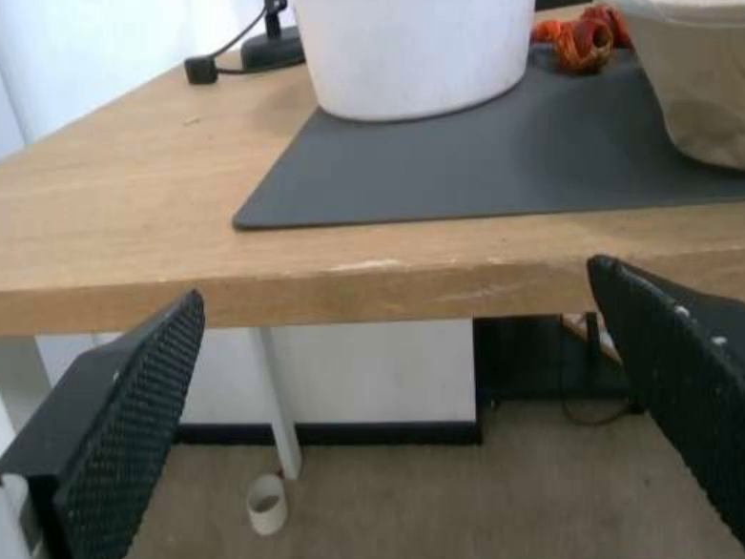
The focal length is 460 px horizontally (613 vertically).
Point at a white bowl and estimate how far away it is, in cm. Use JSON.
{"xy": [416, 30], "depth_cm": 31.2}
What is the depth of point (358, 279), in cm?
20.4
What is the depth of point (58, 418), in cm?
7.6
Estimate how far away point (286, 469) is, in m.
1.090
